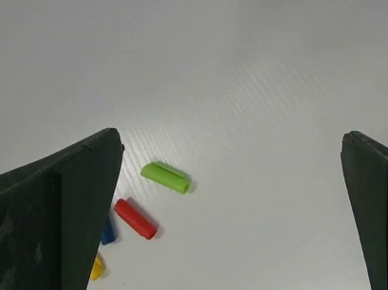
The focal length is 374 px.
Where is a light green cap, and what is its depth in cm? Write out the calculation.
Location: (165, 177)
Opposite edges: (146, 165), (190, 186)
Apparent span = √((190 − 146)² + (186 − 165)²) = 49 px
True span ≈ 4.3 cm
Distance = focal length × true span ÷ apparent span = 374 × 4.3 ÷ 49 = 32.8 cm
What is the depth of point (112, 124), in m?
0.335
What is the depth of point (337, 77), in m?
0.286
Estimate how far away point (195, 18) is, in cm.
32.5
